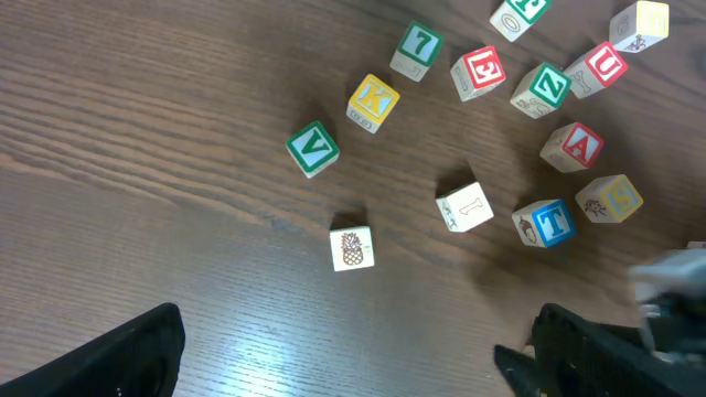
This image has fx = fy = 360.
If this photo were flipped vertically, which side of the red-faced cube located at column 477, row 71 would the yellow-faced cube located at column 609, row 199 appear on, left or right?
right
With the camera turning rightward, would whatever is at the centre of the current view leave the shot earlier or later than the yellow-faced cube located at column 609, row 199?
earlier
